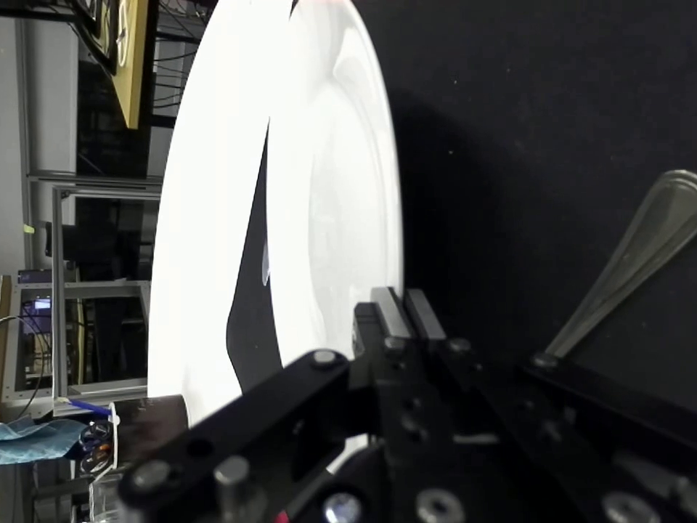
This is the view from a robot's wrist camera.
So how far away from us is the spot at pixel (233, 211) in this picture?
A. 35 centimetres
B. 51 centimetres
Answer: B
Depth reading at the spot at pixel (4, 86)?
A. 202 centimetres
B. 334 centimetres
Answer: B
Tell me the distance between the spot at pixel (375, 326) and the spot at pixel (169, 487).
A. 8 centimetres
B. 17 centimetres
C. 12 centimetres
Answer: A
